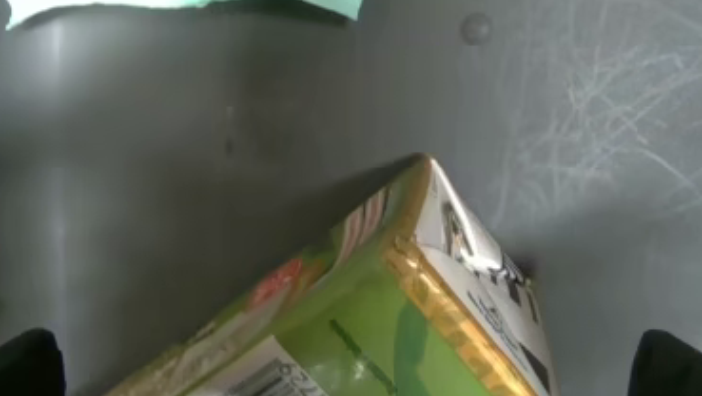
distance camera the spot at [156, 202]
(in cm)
15.6 cm
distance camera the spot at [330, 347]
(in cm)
9.0 cm
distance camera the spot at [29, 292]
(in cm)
16.2 cm
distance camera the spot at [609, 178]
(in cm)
13.0 cm
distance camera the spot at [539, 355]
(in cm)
10.5 cm
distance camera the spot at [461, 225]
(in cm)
11.7 cm
